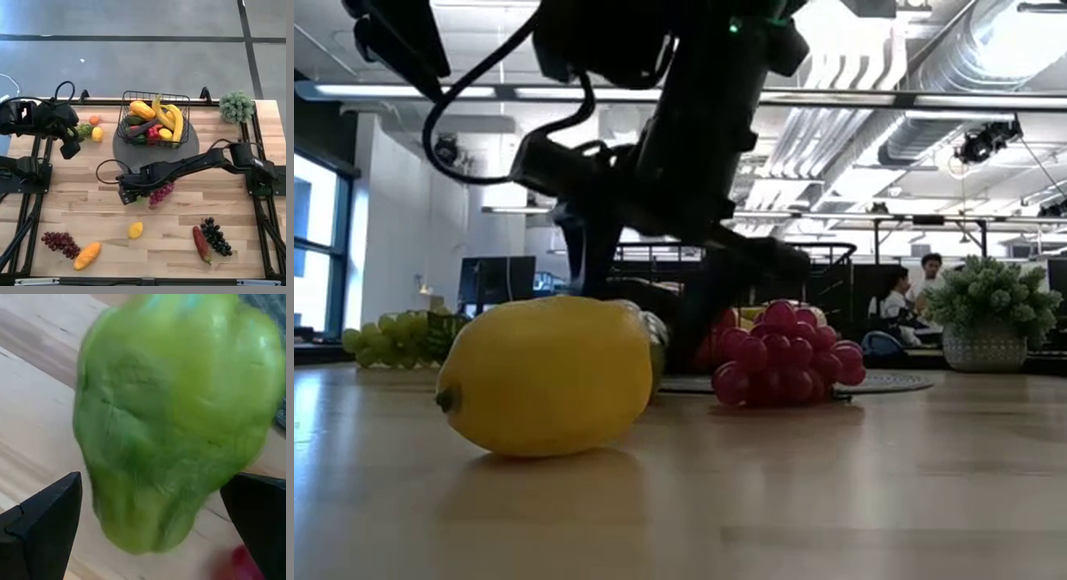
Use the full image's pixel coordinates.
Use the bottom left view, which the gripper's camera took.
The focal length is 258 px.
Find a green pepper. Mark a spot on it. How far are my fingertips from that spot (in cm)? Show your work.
Where the fingertips would meet: pixel (154, 481), depth: about 10.9 cm
Green pepper: pixel (176, 413), depth: about 7.5 cm
Ahead = object depth - fingertip depth = 7.5 - 10.9 = -3.4 cm
Right of the fingertips: about 0.3 cm
Down from the fingertips: about -2.6 cm
Straight-line distance = sqrt(ahead^2 + right^2 + down^2) = sqrt((-3.4)^2 + 0.3^2 + (-2.6)^2) = 4.3 cm
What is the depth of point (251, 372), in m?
0.072
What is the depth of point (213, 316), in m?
0.070
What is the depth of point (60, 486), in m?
0.089
